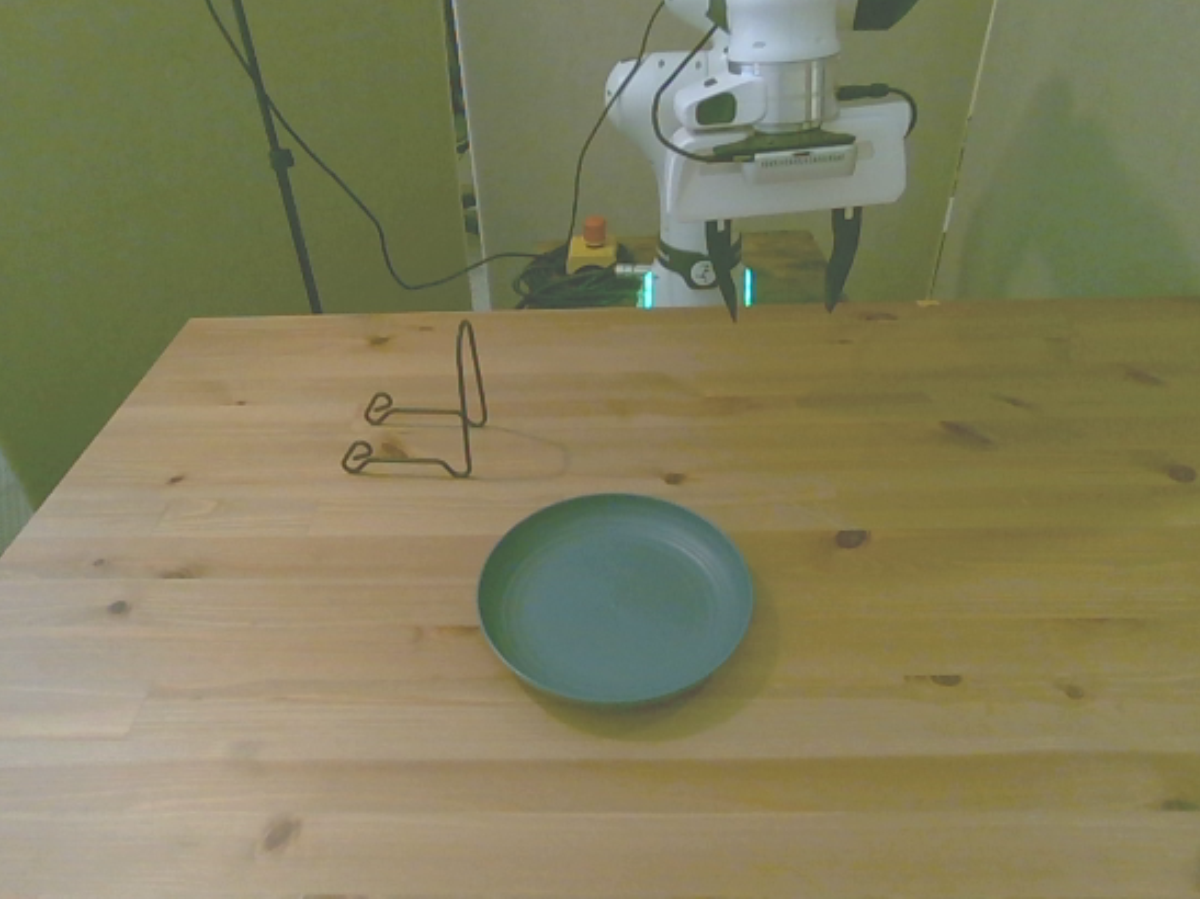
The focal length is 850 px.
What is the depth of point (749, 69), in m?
0.65
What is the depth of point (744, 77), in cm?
65.3
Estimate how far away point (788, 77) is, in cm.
63.6
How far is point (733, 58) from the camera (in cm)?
66.0
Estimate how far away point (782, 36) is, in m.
0.63
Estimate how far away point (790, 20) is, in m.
0.62
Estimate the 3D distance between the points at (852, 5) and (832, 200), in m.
0.16
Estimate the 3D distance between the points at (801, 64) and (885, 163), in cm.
11.5
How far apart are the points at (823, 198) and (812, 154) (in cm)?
3.8
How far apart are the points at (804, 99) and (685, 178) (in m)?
0.11
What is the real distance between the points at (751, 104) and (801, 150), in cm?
6.7
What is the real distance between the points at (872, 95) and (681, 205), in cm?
17.2
